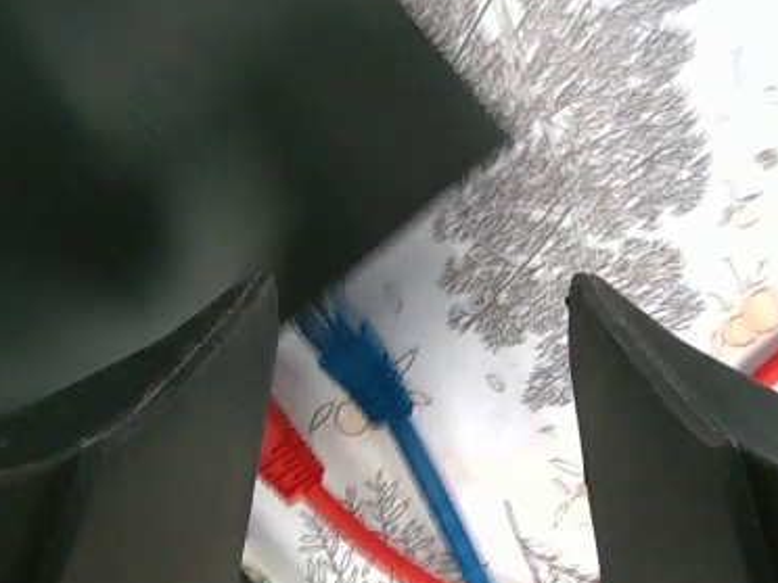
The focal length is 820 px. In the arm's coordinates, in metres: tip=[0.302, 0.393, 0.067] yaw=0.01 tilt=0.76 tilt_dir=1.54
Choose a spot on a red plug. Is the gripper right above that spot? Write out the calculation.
Red plug: at (293, 456)
Spot straight below the gripper: (417, 247)
Offset right in the image ~ -0.030 m
Offset up in the image ~ -0.051 m
Image right, in the arm's axes = (cos(yaw), sin(yaw)) = (cos(0.01), sin(0.01)) = (1.000, 0.010)
Image up, in the arm's axes = (-sin(yaw), cos(yaw)) = (-0.010, 1.000)
Move = offset right * image right + offset up * image up = -0.030 * (1.000, 0.010) + (-0.051) * (-0.010, 1.000) = (-0.029, -0.051) m
Target = tip + move = (0.302, 0.393) + (-0.029, -0.051) = (0.273, 0.342) m
Distance to move = sqrt((-0.029)**2 + (-0.051)**2) = 0.059 m
Lined up (within 0.02 m)? 0.059 >= 0.02, so no
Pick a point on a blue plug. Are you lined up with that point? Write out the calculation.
Blue plug: at (362, 366)
Spot straight below the gripper: (417, 247)
Offset right in the image ~ -0.013 m
Offset up in the image ~ -0.028 m
Image right, in the arm's axes = (cos(yaw), sin(yaw)) = (cos(0.01), sin(0.01)) = (1.000, 0.010)
Image up, in the arm's axes = (-sin(yaw), cos(yaw)) = (-0.010, 1.000)
Move = offset right * image right + offset up * image up = -0.013 * (1.000, 0.010) + (-0.028) * (-0.010, 1.000) = (-0.013, -0.028) m
Target = tip + move = (0.302, 0.393) + (-0.013, -0.028) = (0.289, 0.365) m
Distance to move = sqrt((-0.013)**2 + (-0.028)**2) = 0.031 m
Lined up (within 0.02 m)? 0.031 >= 0.02, so no
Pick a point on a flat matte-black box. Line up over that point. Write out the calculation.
Flat matte-black box: at (95, 159)
Spot straight below the gripper: (417, 247)
Offset right in the image ~ -0.065 m
Offset up in the image ~ 0.024 m
Image right, in the arm's axes = (cos(yaw), sin(yaw)) = (cos(0.01), sin(0.01)) = (1.000, 0.010)
Image up, in the arm's axes = (-sin(yaw), cos(yaw)) = (-0.010, 1.000)
Move = offset right * image right + offset up * image up = -0.065 * (1.000, 0.010) + 0.024 * (-0.010, 1.000) = (-0.065, 0.023) m
Target = tip + move = (0.302, 0.393) + (-0.065, 0.023) = (0.237, 0.416) m
Distance to move = sqrt((-0.065)**2 + 0.023**2) = 0.069 m
Lined up already (within 0.02 m)? 0.069 >= 0.02, so no
